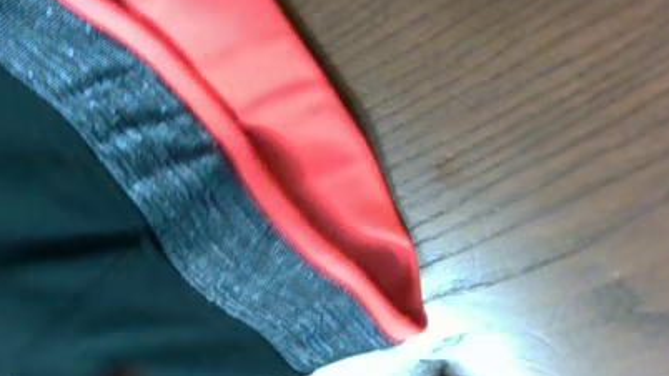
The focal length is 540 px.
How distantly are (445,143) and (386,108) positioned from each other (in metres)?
0.022

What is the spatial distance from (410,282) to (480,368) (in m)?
0.049

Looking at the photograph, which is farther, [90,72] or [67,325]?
[67,325]

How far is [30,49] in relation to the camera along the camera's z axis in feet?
0.537

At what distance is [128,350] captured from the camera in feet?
0.646

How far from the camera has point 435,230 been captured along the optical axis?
0.189 meters

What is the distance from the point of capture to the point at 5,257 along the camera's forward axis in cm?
19.3

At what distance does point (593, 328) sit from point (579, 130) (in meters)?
0.074

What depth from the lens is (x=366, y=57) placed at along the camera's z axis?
169 millimetres

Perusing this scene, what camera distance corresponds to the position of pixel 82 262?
19.2 centimetres

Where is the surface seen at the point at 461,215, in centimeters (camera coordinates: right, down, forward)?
(4.2, 0.9, 18.7)

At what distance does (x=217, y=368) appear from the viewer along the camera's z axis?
200mm

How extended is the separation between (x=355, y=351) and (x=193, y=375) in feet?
0.208

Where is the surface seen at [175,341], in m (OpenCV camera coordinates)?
(-0.060, 0.058, 0.196)

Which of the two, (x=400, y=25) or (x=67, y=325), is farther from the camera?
(x=67, y=325)

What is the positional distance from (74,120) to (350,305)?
0.366ft

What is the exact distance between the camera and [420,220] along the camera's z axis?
188 millimetres

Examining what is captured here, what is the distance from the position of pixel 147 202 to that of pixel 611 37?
15.3 cm

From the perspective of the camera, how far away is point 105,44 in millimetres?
162

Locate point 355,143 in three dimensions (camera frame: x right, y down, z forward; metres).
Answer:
(0.006, -0.014, 0.176)
